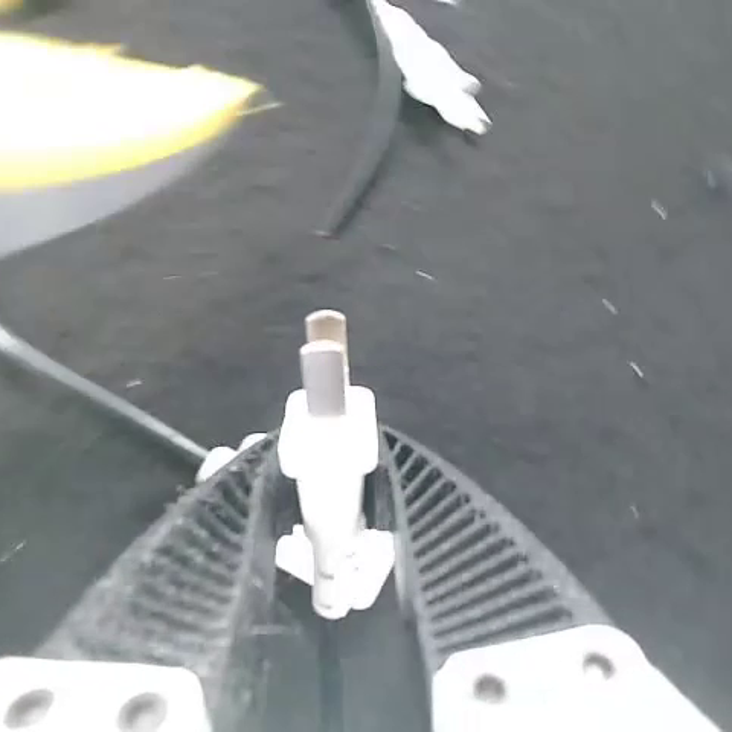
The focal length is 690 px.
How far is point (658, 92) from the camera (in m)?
0.261
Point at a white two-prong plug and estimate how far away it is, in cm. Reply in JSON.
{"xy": [327, 401], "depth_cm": 11.5}
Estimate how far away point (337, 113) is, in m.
0.240
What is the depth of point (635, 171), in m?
0.248
